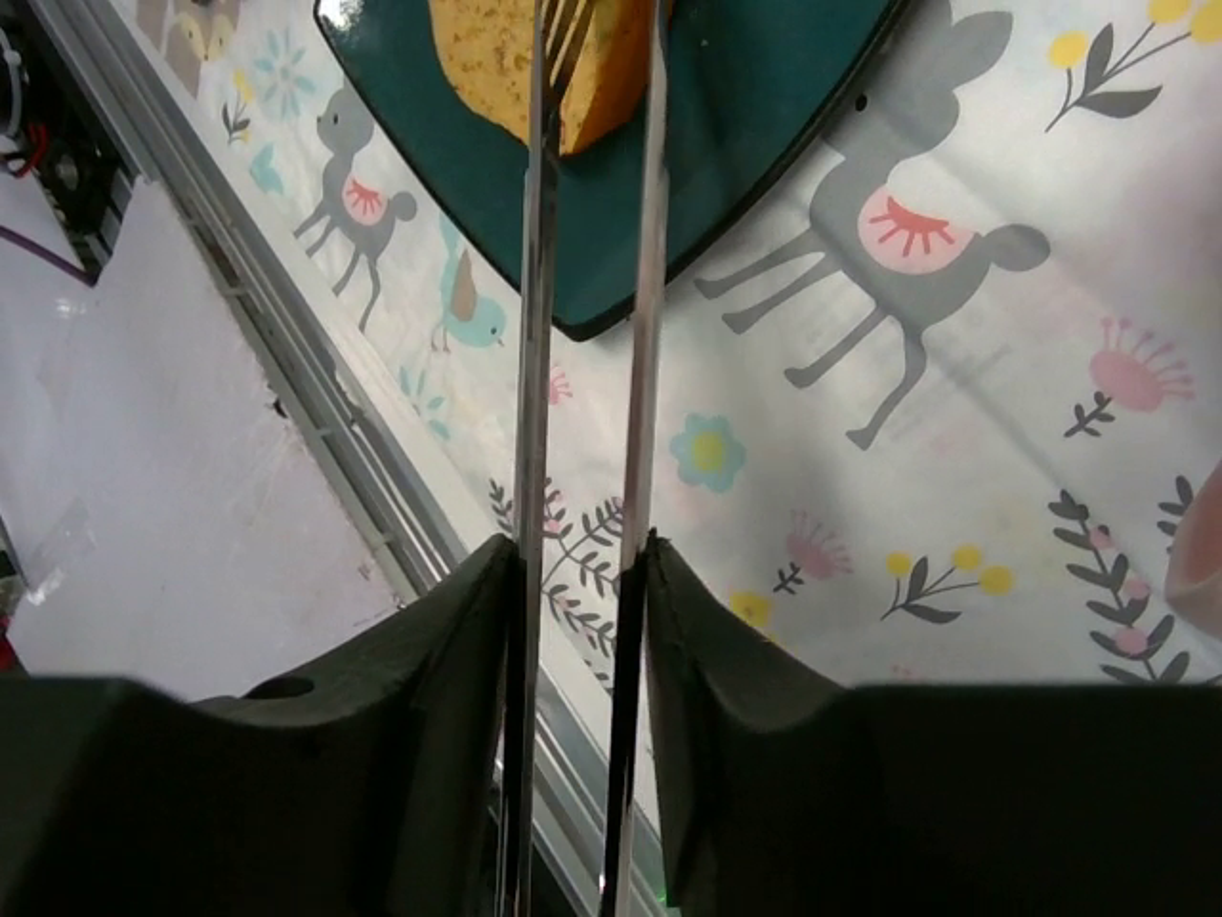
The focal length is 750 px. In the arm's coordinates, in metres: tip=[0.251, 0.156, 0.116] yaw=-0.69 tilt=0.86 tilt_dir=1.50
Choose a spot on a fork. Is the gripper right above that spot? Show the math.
Fork: pixel (548, 67)
Where the gripper would land: (779, 461)
Error right in the image: about -0.051 m
Error up in the image: about 0.109 m
Image right, in the arm's axes = (cos(yaw), sin(yaw)) = (cos(-0.69), sin(-0.69)) = (0.771, -0.637)
Image up, in the arm's axes = (-sin(yaw), cos(yaw)) = (0.637, 0.771)
Move = error right * image right + error up * image up = -0.051 * (0.771, -0.637) + 0.109 * (0.637, 0.771) = (0.030, 0.117) m
Goal = tip + move = (0.251, 0.156) + (0.030, 0.117) = (0.281, 0.273) m
Length of the move = sqrt(0.030^2 + 0.117^2) = 0.121 m
Lined up (within 0.02 m)? 0.121 >= 0.02, so no
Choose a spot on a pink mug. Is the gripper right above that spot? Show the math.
Pink mug: pixel (1186, 577)
Where the gripper would land: (779, 461)
Error right in the image: about 0.106 m
Error up in the image: about -0.015 m
Image right, in the arm's axes = (cos(yaw), sin(yaw)) = (cos(-0.69), sin(-0.69)) = (0.771, -0.637)
Image up, in the arm's axes = (-sin(yaw), cos(yaw)) = (0.637, 0.771)
Move = error right * image right + error up * image up = 0.106 * (0.771, -0.637) + (-0.015) * (0.637, 0.771) = (0.072, -0.079) m
Goal = tip + move = (0.251, 0.156) + (0.072, -0.079) = (0.323, 0.077) m
Length of the move = sqrt(0.072^2 + (-0.079)^2) = 0.107 m
Lined up (within 0.02 m)? 0.107 >= 0.02, so no
